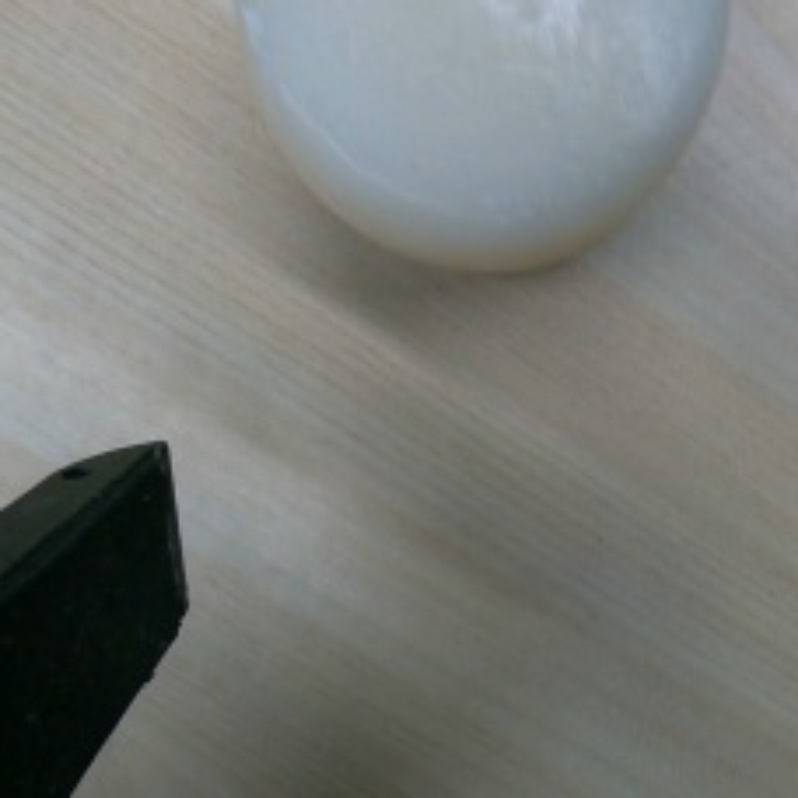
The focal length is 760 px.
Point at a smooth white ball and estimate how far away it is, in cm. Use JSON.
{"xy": [481, 120], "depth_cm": 9.0}
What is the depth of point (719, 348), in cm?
13.9
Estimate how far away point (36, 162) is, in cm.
12.7
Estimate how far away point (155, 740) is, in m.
0.14
